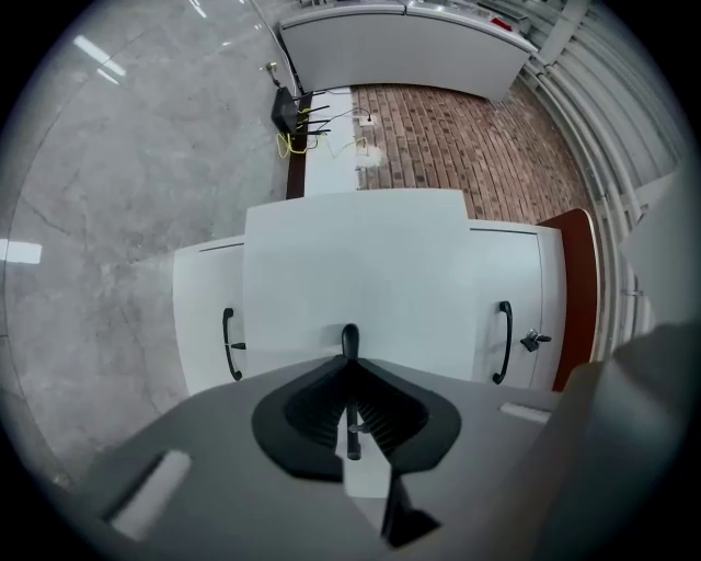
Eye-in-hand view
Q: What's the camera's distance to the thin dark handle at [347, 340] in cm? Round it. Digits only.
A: 11
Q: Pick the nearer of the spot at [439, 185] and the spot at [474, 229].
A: spot at [474, 229]
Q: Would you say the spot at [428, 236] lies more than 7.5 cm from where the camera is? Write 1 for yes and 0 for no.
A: 1
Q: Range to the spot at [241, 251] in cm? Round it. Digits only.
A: 22
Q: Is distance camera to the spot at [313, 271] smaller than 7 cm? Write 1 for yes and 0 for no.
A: 0
